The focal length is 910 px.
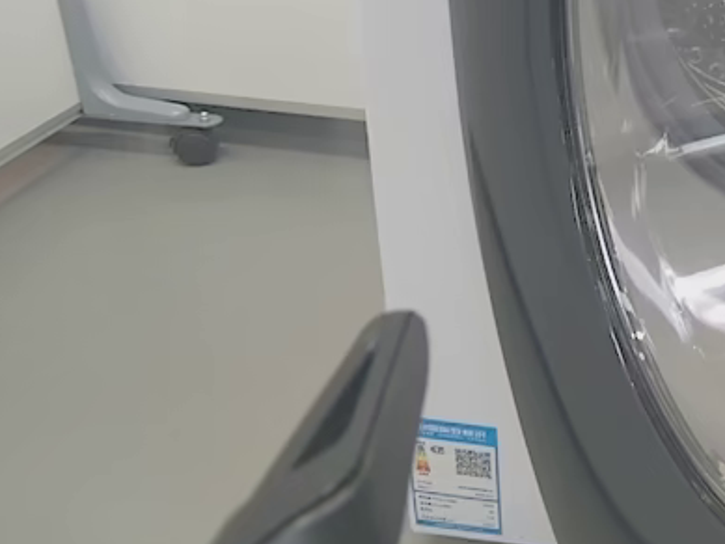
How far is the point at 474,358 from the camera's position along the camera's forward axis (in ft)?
1.97

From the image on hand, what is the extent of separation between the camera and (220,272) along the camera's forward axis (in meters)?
1.12

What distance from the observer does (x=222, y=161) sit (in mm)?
1408

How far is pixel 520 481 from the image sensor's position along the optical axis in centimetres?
64.8

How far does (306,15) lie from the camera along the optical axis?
4.210 feet

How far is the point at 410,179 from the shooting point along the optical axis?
0.55 m

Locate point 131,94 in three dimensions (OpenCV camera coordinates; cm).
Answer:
(-33.4, -26.3, 146.4)

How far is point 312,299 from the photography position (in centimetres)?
106.3

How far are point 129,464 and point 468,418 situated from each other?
35.8cm

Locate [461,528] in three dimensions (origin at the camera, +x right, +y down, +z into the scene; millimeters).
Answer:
(75, 195, 691)

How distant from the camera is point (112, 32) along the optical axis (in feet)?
4.64

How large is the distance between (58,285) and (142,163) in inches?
13.40

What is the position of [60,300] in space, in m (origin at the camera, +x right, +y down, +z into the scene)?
(-0.322, 0.034, 1.105)

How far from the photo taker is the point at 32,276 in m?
1.16
